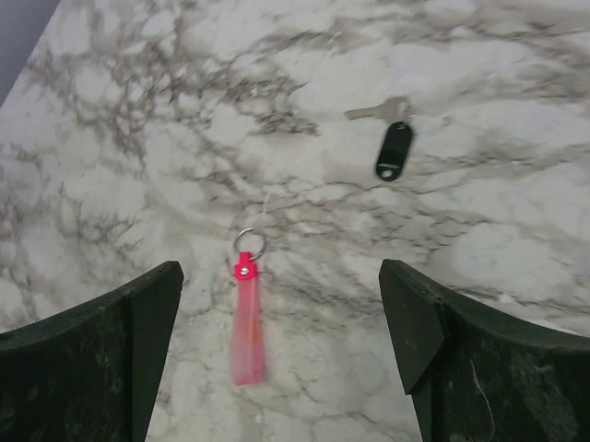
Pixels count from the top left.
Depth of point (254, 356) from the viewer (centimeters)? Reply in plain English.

Point (254, 356) appears at a camera distance of 28.2 cm.

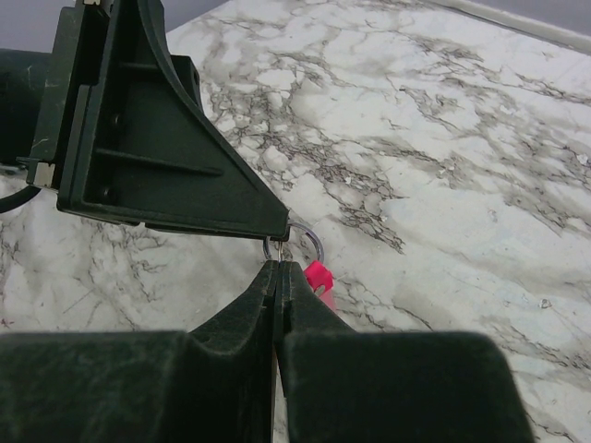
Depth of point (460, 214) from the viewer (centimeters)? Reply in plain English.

Point (460, 214) appears at a camera distance of 30.4 cm.

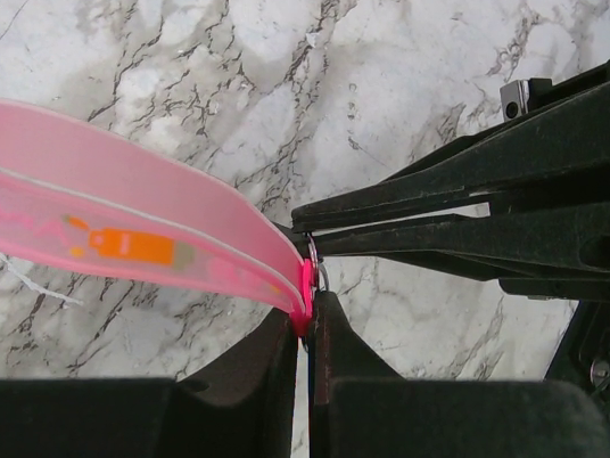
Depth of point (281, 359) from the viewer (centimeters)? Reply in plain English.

Point (281, 359) appears at a camera distance of 8.8 cm.

